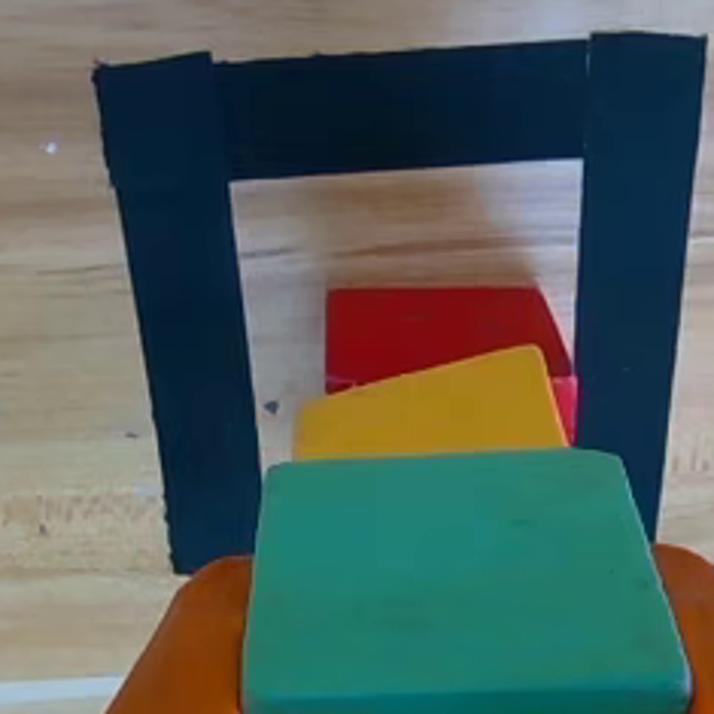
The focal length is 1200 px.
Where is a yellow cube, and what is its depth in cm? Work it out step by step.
Position in the image: (439, 414)
Endpoints: (302, 413), (553, 394)
Size in the image = sqrt((553 - 302)^2 + (413 - 394)^2) = 252 px
Actual size ≈ 3.7 cm
Distance from the camera = focal length * actual size / size in the image = 1200 * 3.7 / 252 = 17.6 cm
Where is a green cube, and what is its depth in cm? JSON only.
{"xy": [460, 657], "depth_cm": 11.0}
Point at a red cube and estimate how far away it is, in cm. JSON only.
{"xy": [439, 335], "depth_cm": 20.7}
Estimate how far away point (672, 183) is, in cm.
21.1
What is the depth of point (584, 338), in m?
0.227
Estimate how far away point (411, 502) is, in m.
0.128
